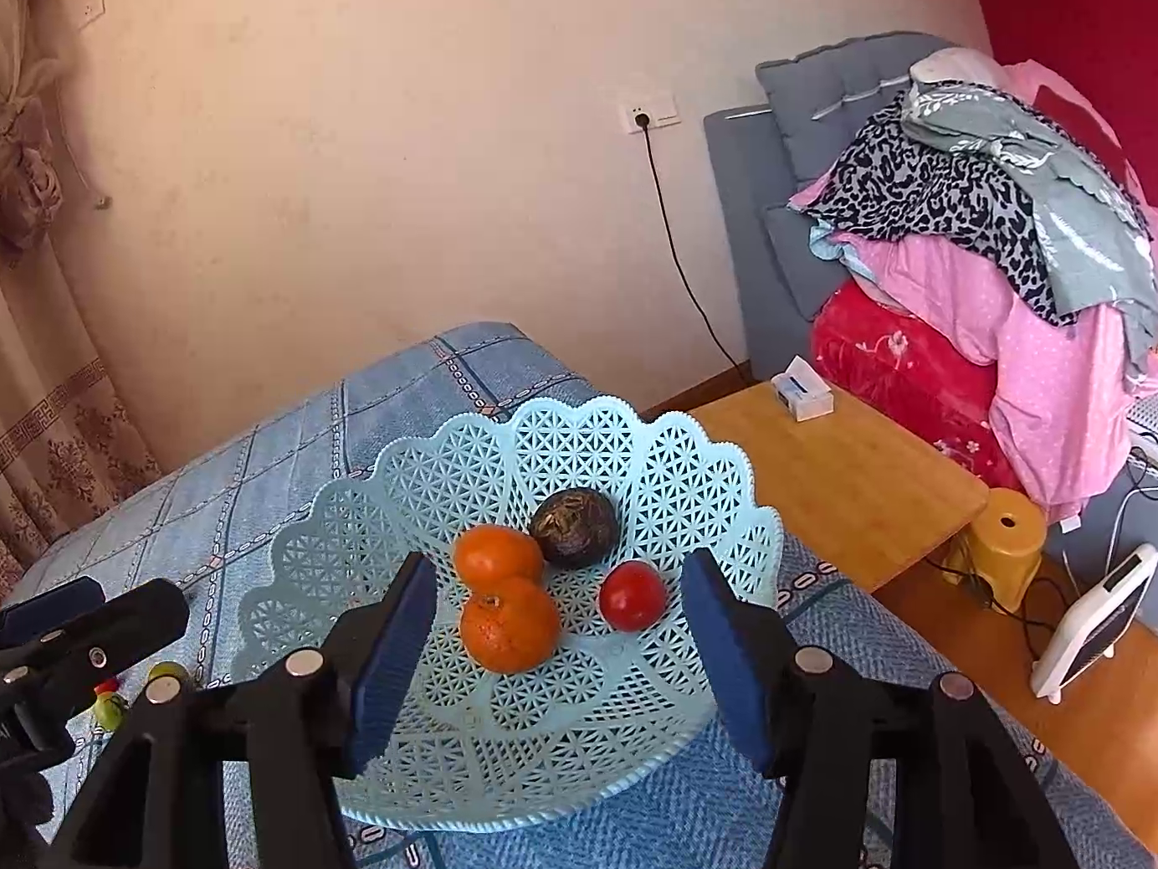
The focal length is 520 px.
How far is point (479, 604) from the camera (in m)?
0.18
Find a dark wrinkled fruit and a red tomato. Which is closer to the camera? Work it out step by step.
Dark wrinkled fruit: pixel (575, 527), depth: about 22.6 cm
Red tomato: pixel (631, 599), depth: about 18.7 cm
Comparison: 18.7 < 22.6
Answer: red tomato
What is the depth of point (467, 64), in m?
0.98
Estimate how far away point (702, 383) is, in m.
1.58
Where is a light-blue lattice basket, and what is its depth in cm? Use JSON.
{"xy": [482, 753], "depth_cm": 15.7}
